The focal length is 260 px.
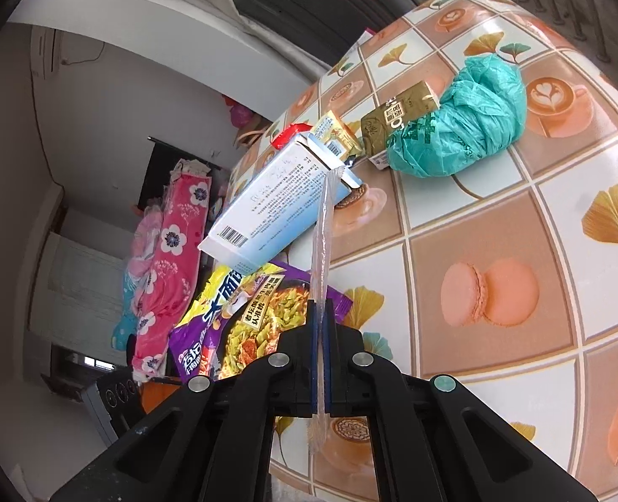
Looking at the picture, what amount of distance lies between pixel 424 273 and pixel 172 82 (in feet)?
7.348

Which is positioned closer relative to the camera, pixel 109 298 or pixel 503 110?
pixel 503 110

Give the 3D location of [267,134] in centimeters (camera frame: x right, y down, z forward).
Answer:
(-9.4, -25.3, 52.2)

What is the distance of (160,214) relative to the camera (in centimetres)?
222.0

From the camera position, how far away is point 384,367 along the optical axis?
0.241 ft

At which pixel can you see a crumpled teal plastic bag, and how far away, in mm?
(464, 123), 117 mm

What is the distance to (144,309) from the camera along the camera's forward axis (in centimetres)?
170.3

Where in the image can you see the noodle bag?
(241, 327)

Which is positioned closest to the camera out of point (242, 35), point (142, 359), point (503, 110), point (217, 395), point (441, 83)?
point (217, 395)

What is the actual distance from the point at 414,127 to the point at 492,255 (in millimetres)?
90

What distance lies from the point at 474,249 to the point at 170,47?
126.0 centimetres

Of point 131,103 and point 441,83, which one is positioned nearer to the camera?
point 441,83

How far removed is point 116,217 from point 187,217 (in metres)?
2.643

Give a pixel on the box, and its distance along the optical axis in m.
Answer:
(274, 208), 0.232 m

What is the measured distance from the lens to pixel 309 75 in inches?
36.22

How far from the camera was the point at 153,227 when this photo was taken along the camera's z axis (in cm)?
208.3

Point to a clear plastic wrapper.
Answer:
[322, 242]

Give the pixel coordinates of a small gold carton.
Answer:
[396, 123]

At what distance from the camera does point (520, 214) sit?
11.5cm

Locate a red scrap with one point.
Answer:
(289,133)

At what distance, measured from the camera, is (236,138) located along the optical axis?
1.395 metres

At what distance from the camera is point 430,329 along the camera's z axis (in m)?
0.145

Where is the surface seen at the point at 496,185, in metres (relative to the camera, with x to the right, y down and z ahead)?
(0.121, -0.042, 0.132)
